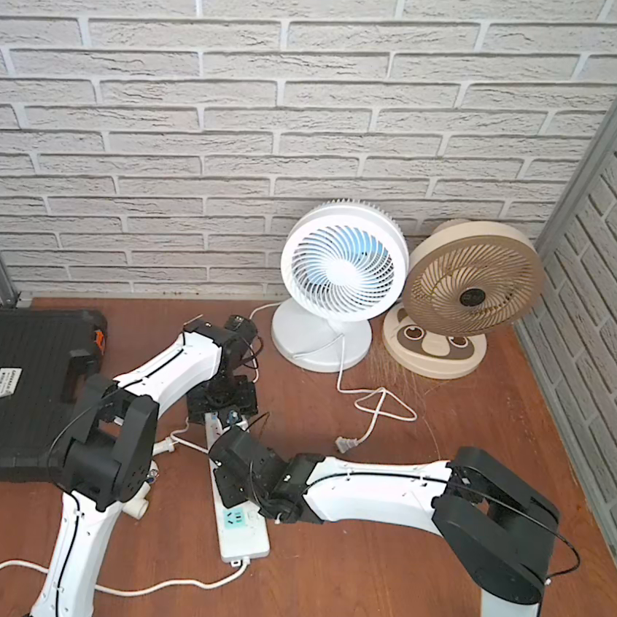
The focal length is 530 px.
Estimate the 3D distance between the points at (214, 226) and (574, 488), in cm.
84.2
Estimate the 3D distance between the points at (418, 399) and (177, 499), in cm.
51.6
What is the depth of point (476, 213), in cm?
109.2
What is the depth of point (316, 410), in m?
1.044
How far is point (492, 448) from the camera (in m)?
0.995
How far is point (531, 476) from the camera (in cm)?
95.6
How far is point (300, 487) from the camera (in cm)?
64.0
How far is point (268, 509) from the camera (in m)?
0.677
